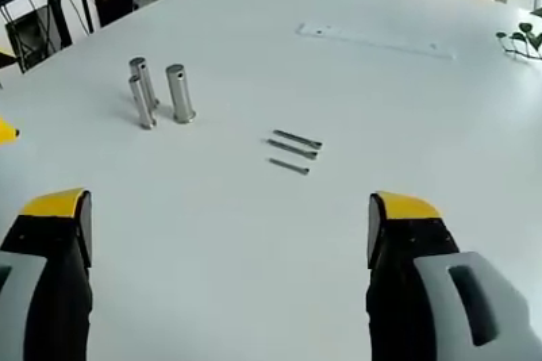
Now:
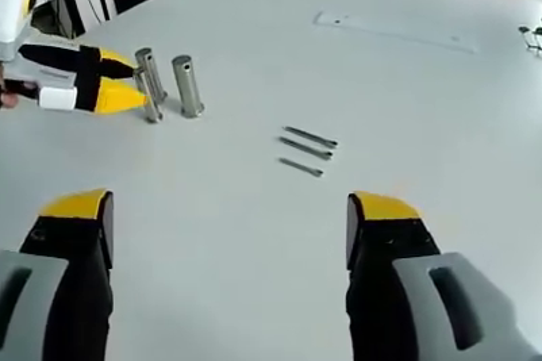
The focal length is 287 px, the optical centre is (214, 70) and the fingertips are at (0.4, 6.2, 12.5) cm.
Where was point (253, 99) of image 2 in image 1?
[241, 105]
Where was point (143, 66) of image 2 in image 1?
[137, 75]
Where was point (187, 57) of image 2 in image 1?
[180, 66]
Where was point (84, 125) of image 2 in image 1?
[79, 131]
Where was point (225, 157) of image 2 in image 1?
[217, 159]
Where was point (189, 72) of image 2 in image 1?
[182, 80]
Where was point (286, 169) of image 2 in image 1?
[274, 169]
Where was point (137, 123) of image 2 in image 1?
[131, 129]
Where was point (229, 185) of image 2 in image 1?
[222, 185]
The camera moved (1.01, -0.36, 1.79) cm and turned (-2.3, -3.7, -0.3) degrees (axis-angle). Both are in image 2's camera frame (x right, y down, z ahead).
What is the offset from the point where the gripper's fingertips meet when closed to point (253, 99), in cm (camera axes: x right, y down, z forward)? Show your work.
Same point in image 1: (241, 105)
Lens distortion: small
With the camera's turn undone = (241, 105) rotated by (2.3, 3.7, 0.3) degrees = (260, 94)
Shift in x = 260 - 253 = 7 px, too small to triangulate
Estimated depth ~ 31.2 cm
Right of the camera = (x - centre x) * depth / focal length = (253 - 214) * 31.2 / 287 = 4.2 cm
Down from the camera = (y - centre y) * depth / focal length = (99 - 70) * 31.2 / 287 = 3.2 cm
Offset = (right, down, depth) - fingertips = (4.2, 3.2, 31.2) - (0.4, 6.2, 12.5) = (3.8, -3.0, 18.7) cm
Is that point where the fingertips would close? no
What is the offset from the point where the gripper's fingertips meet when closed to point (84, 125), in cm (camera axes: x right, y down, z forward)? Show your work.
Same point in image 1: (79, 131)
Lens distortion: too large to triangulate
Estimated depth ~ 30.9 cm
Right of the camera ~ -15.4 cm
Down from the camera ~ 6.4 cm
Offset = (right, down, depth) - fingertips = (-15.4, 6.4, 30.9) - (0.4, 6.2, 12.5) = (-15.8, 0.2, 18.4) cm
Is that point where the fingertips would close? no
